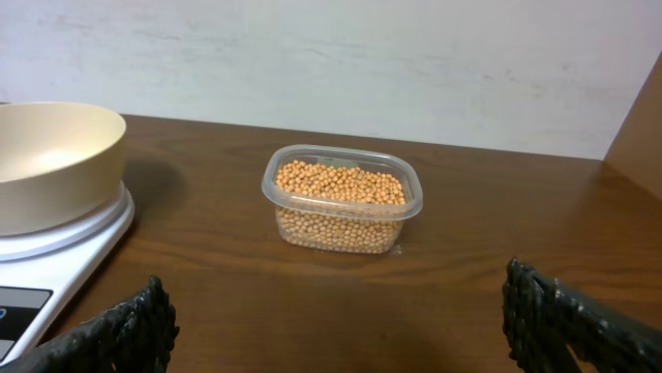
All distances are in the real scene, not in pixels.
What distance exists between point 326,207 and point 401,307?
11.1 centimetres

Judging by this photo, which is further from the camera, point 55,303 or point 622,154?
point 622,154

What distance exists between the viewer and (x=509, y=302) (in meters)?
0.087

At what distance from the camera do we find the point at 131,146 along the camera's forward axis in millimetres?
502

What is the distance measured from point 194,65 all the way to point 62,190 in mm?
354

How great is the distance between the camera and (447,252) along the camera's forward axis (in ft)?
1.201

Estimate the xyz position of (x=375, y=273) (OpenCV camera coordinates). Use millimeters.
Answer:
(47, 86, 330)

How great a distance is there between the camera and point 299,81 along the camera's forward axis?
0.564 m

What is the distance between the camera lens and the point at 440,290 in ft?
1.042

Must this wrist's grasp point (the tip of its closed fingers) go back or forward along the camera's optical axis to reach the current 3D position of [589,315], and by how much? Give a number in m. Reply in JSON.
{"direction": "back", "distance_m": 0.030}

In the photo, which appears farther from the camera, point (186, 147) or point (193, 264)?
point (186, 147)

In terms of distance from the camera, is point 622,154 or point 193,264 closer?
point 193,264

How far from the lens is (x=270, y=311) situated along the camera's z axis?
280mm

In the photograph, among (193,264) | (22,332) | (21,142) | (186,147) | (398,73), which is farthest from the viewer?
(398,73)

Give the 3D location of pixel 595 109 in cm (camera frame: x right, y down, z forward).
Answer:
(47.7, -13.5, 59.3)

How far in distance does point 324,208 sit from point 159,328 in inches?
8.35

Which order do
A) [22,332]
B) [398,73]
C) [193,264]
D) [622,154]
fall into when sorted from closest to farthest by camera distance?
[22,332] < [193,264] < [398,73] < [622,154]

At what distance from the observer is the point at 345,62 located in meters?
0.551

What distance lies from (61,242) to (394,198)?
0.303 meters

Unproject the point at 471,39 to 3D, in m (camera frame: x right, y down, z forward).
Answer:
(0.230, -0.232, 0.535)

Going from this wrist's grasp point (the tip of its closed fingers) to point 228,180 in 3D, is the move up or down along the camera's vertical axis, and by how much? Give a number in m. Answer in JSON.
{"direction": "up", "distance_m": 0.040}

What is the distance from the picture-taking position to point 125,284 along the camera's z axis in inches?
11.36

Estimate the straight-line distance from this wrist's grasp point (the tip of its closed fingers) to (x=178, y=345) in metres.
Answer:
0.206

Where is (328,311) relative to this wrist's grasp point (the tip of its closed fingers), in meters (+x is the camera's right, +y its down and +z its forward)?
(0.001, 0.073, 0.191)

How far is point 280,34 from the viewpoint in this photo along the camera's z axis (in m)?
0.529

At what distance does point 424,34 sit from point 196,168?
0.404m

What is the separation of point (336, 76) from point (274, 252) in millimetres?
340
